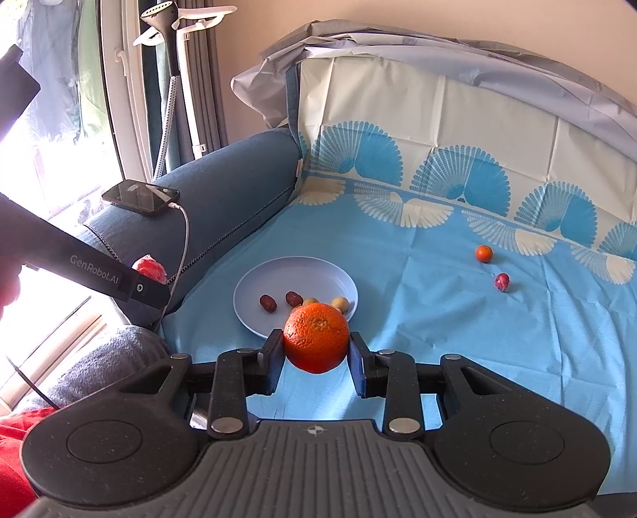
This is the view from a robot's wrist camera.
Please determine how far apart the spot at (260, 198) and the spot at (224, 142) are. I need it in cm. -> roughly 65.8 cm
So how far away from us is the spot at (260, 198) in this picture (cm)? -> It's roughly 68.5 cm from the lens.
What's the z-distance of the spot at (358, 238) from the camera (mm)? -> Around 651 mm.
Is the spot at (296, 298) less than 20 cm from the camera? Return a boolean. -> False
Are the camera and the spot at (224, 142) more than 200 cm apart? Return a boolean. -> False
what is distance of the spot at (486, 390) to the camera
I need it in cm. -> 7.2 cm.
